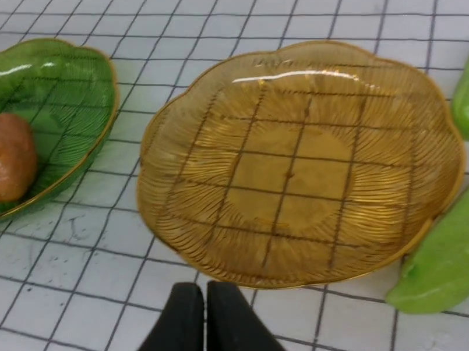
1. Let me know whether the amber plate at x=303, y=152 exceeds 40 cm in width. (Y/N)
N
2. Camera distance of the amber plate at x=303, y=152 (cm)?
The depth is 45.4 cm.
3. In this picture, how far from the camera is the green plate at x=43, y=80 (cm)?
About 59.0 cm from the camera.
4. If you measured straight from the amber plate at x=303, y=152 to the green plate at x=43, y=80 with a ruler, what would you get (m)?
That's roughly 0.306 m.
